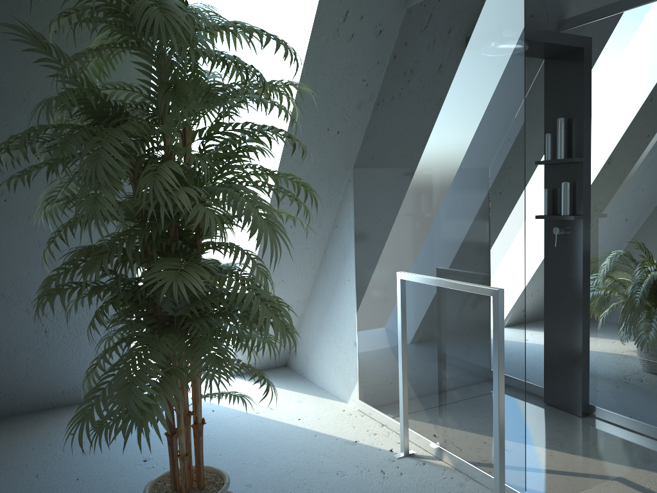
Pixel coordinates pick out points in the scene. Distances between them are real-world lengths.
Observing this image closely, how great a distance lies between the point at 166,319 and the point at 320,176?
4.73 ft

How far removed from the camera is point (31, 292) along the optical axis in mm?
2801

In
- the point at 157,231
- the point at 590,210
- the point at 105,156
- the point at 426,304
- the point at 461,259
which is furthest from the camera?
the point at 590,210

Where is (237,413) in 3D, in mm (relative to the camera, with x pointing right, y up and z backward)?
(-520, -951, -3250)

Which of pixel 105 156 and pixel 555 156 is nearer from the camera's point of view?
pixel 105 156

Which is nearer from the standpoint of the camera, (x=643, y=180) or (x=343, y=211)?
(x=643, y=180)

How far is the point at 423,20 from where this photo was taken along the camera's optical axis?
8.20 ft

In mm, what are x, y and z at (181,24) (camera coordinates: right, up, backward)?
(-346, 524, -1340)

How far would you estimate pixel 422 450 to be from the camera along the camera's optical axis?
106 inches

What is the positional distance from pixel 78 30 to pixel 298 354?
2489mm

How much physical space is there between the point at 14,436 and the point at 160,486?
1547 millimetres

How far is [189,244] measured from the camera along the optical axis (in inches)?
69.1

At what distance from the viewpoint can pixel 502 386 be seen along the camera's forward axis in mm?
2075

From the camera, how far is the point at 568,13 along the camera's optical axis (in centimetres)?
302

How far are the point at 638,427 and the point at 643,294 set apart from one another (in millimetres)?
666

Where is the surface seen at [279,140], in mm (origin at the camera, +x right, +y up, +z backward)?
(-247, 537, -2878)

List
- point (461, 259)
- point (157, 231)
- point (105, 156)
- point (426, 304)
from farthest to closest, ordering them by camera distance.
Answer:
point (426, 304), point (461, 259), point (157, 231), point (105, 156)

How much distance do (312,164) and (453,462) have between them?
1597mm

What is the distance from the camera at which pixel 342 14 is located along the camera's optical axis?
250 cm

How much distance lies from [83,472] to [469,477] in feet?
5.64

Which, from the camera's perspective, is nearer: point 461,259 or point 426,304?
point 461,259

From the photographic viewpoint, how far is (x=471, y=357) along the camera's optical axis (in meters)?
2.37

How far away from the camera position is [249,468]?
8.45ft
